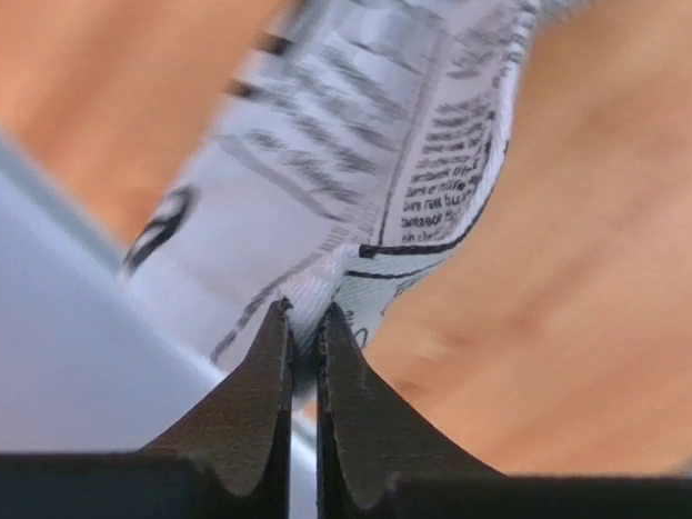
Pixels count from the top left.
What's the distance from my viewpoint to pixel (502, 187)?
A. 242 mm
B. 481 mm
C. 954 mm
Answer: A
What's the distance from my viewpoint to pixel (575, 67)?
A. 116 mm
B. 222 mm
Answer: B
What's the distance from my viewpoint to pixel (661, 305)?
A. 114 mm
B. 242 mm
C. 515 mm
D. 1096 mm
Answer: B
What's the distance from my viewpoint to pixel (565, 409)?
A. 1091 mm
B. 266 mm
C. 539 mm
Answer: B
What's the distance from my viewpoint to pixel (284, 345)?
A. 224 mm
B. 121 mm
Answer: B
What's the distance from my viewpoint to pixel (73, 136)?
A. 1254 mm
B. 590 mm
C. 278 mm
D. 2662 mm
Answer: C
